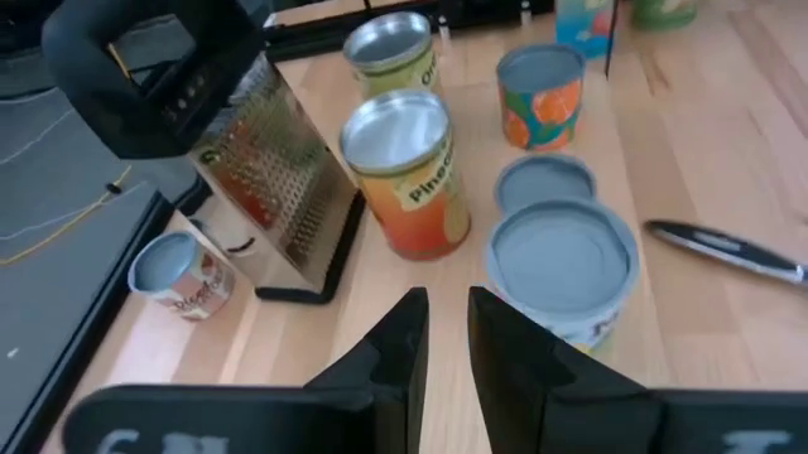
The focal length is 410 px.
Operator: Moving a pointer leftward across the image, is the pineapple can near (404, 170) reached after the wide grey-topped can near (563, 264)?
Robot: yes
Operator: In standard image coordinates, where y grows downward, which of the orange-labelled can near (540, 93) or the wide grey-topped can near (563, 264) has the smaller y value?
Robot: the orange-labelled can
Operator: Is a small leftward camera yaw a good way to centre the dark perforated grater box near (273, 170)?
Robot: yes
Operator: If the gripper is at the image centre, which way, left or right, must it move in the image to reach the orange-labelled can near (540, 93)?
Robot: right
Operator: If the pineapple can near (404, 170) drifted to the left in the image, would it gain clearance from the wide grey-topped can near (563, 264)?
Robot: yes
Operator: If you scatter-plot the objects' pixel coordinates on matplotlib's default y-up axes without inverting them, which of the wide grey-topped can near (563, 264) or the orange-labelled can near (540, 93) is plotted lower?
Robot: the orange-labelled can
